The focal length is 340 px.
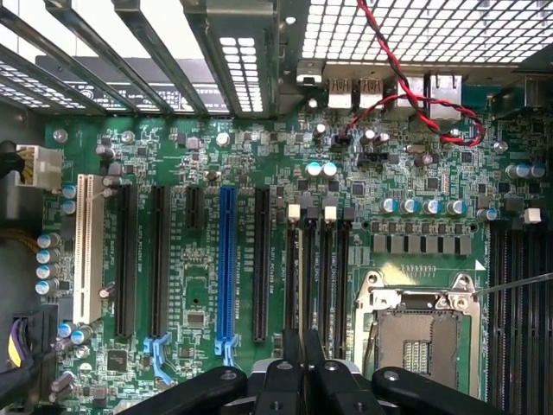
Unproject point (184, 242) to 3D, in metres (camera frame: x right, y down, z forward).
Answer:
(-0.056, 0.019, 0.209)

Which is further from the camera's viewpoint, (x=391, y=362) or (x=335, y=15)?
(x=391, y=362)

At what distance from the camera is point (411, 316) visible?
0.21 meters

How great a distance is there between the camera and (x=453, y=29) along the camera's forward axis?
14.3 centimetres

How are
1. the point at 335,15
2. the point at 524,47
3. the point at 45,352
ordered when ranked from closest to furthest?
1. the point at 335,15
2. the point at 524,47
3. the point at 45,352

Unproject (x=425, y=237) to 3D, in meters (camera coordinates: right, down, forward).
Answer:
(0.090, 0.016, 0.204)

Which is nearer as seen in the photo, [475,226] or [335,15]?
[335,15]

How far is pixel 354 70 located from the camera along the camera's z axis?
18.1cm

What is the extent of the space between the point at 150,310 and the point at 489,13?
8.78 inches

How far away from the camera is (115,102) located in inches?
7.49

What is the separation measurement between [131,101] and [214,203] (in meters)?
0.07

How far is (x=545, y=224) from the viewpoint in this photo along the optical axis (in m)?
0.19

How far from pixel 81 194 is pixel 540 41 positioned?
0.24m

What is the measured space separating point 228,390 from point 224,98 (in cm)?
13.9

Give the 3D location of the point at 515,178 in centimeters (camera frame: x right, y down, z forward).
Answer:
(14.7, -2.0, 20.7)

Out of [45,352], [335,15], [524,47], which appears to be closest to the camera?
[335,15]

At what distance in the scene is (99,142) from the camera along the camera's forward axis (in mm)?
210

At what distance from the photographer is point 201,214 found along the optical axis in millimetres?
206

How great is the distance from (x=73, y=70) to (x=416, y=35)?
150mm

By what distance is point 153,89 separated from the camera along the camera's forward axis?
168 mm

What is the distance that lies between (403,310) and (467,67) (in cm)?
14.0

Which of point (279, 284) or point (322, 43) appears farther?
point (279, 284)

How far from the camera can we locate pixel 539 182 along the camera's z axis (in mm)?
209
